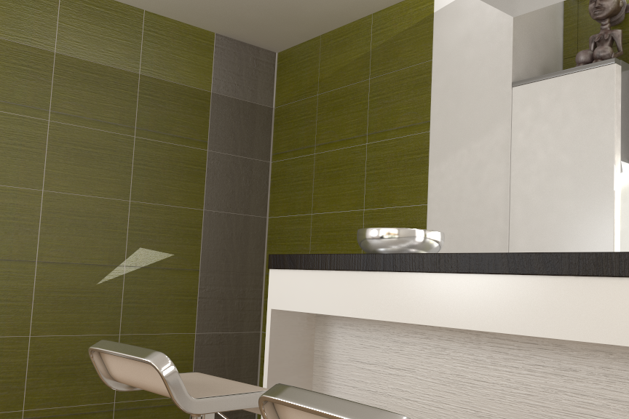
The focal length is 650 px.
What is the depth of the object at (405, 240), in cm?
231.3
